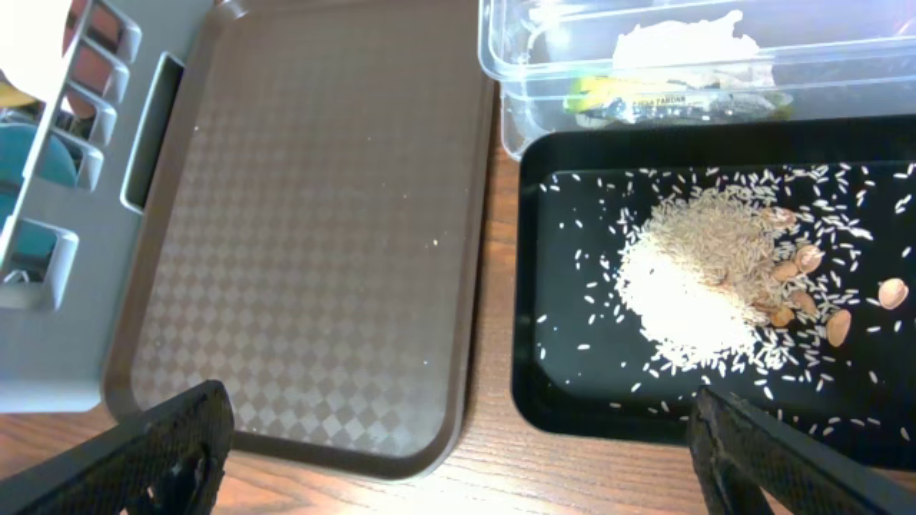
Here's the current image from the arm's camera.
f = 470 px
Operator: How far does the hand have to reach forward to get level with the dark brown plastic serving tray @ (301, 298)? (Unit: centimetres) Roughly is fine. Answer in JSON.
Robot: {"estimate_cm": 24}
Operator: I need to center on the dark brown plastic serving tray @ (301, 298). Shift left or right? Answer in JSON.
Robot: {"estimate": "left"}
